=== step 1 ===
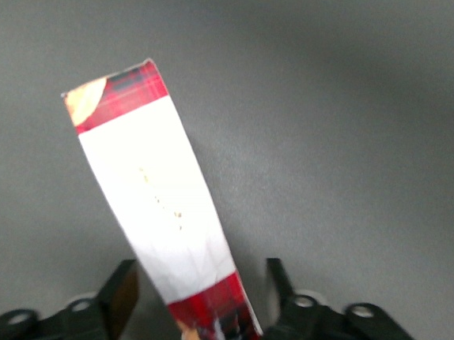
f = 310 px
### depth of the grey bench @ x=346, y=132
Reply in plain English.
The camera depth at the grey bench @ x=346, y=132 is 0.207 m.

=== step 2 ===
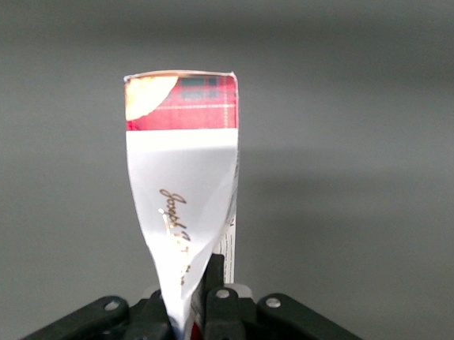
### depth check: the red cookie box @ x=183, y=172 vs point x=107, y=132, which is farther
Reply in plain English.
From the camera's viewpoint, the farther of the red cookie box @ x=183, y=172 and point x=107, y=132 is point x=107, y=132.

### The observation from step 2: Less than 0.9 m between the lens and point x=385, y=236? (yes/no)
Yes

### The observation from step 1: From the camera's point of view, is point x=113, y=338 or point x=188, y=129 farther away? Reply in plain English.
Between point x=188, y=129 and point x=113, y=338, the greater distance from the camera belongs to point x=188, y=129.

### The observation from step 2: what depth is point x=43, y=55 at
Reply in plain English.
The range from the camera to point x=43, y=55 is 0.454 m.

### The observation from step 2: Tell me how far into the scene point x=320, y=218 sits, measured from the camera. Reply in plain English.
The distance from the camera to point x=320, y=218 is 0.475 m.

